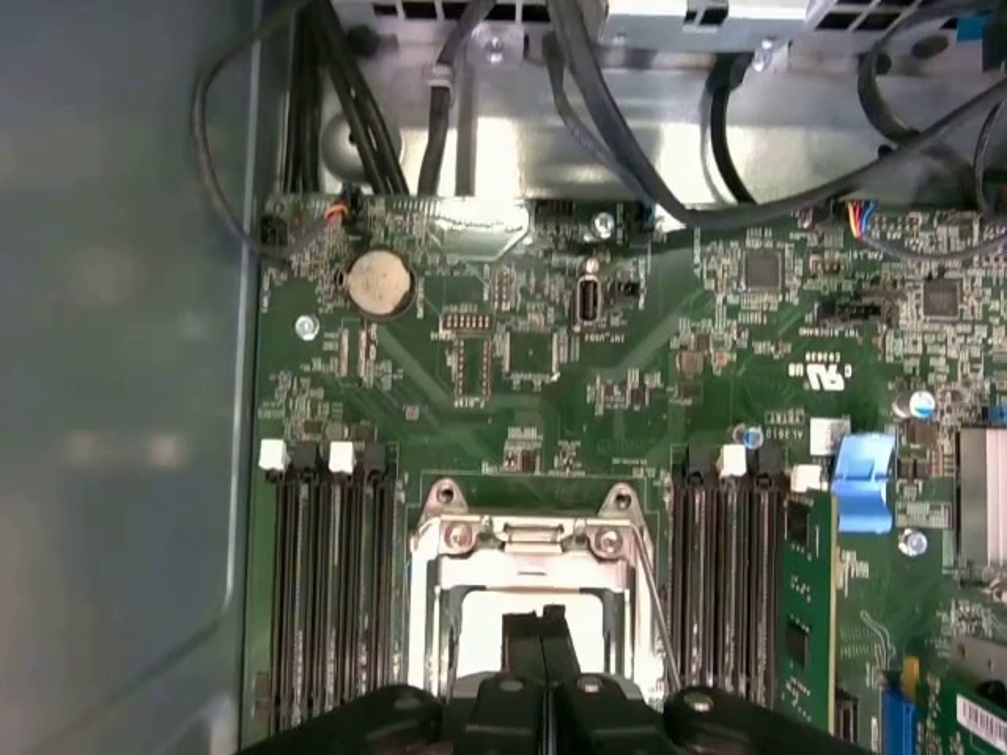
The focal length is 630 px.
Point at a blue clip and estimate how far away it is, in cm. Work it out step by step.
Location: (858, 478)
Edges: (861, 532), (863, 435)
Size in pixels = √((863 − 861)² + (532 − 435)²) = 97 px
True size ≈ 3.0 cm
Distance from the camera = focal length × true size / size in pixels = 630 × 3.0 / 97 = 19.5 cm
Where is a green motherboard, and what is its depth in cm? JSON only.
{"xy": [540, 354], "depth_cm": 20.0}
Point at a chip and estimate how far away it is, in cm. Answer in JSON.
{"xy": [763, 276], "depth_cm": 20.0}
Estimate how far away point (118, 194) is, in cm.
13.3
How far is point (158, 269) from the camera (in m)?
0.15
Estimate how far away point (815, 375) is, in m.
0.20
